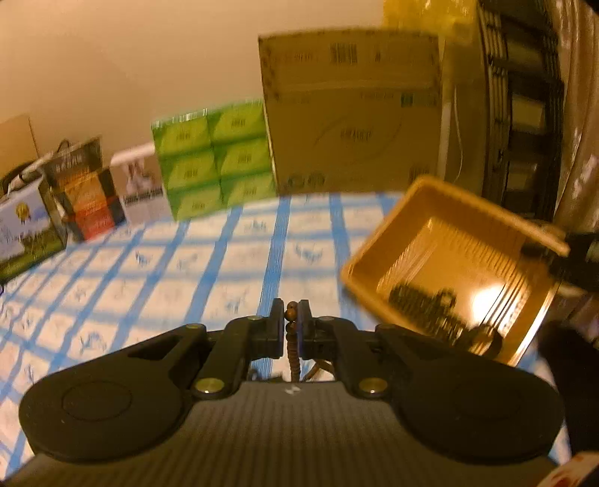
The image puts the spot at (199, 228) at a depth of 60.8cm.
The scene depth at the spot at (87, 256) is 55.8cm.
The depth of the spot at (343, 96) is 53.4cm.
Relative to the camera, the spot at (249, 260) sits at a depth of 50.0cm.
